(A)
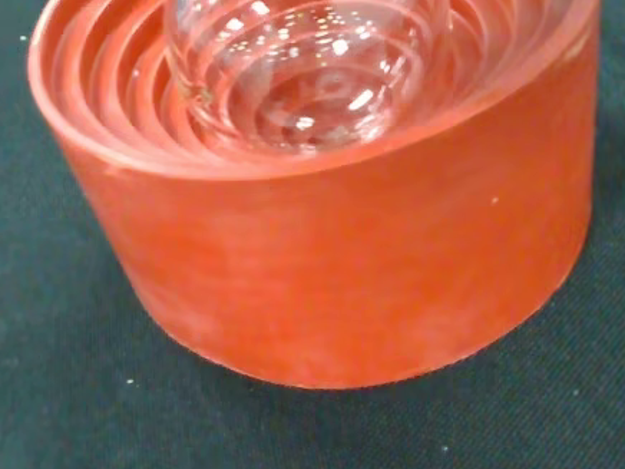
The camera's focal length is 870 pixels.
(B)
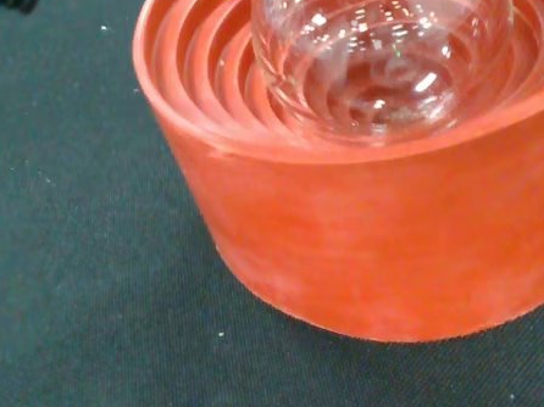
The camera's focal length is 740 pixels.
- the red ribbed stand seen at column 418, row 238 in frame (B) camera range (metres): 0.120
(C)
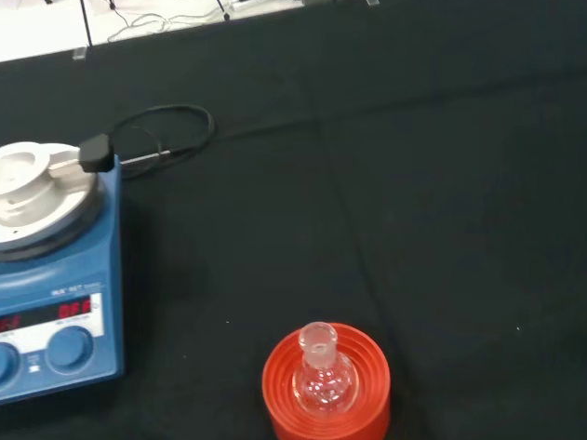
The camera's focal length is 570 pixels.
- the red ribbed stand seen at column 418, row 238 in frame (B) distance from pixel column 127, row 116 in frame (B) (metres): 0.117
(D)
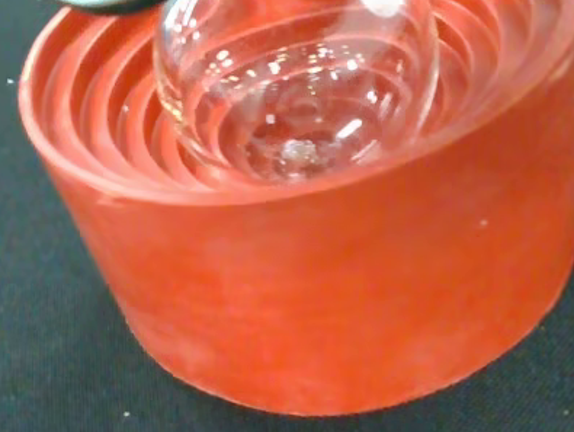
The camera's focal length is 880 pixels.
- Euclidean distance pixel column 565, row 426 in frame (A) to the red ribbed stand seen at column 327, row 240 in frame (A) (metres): 0.049
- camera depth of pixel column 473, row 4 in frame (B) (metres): 0.134
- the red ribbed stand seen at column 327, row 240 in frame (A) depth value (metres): 0.122
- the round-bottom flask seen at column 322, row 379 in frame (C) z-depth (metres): 0.412
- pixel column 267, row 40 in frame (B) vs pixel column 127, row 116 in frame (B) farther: pixel column 127, row 116 in frame (B)
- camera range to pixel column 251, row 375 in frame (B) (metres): 0.145
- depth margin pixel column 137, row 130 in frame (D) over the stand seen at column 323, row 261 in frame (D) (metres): 0.037
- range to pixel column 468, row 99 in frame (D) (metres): 0.148
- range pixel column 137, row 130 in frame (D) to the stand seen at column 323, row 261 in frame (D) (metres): 0.054
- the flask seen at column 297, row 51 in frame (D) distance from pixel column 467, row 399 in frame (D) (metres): 0.065
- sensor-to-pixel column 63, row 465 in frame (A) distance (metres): 0.148
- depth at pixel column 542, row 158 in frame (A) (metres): 0.130
